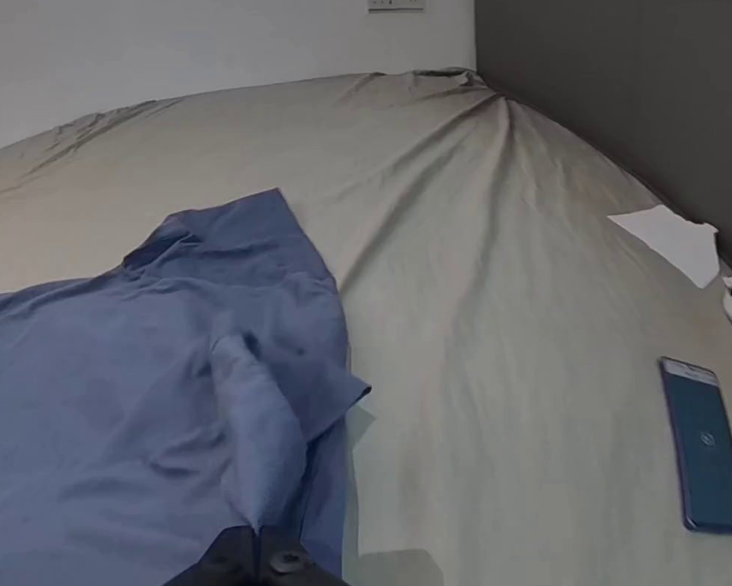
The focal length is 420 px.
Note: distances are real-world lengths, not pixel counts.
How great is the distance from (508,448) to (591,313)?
0.625 ft

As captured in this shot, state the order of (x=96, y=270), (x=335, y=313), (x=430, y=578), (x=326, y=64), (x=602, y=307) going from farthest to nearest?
(x=326, y=64)
(x=96, y=270)
(x=602, y=307)
(x=335, y=313)
(x=430, y=578)

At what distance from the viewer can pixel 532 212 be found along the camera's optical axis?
53.8 centimetres

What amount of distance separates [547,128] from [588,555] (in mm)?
847

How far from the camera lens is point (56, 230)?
52.8 cm

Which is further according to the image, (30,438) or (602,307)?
(602,307)

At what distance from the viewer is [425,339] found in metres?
0.358

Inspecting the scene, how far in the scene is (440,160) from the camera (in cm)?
66.1

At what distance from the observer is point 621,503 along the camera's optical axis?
0.245m

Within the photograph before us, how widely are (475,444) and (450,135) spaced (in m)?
0.627

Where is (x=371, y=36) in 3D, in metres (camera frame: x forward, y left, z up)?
(1.180, -0.056, 0.791)

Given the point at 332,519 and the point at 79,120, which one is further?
the point at 79,120

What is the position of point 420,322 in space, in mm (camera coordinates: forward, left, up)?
(373, -49, -25)

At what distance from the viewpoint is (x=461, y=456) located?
273mm

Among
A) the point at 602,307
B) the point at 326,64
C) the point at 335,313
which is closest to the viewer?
the point at 335,313

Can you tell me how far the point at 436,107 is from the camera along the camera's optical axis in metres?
0.922

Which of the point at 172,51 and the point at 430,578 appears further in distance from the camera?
the point at 172,51

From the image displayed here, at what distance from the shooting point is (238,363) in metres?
0.242

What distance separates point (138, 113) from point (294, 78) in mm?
486

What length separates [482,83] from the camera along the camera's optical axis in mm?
1178

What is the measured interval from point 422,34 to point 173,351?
1.292m

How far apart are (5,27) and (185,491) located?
1555 mm

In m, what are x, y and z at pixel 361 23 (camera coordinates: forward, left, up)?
(1.150, -0.029, 0.824)
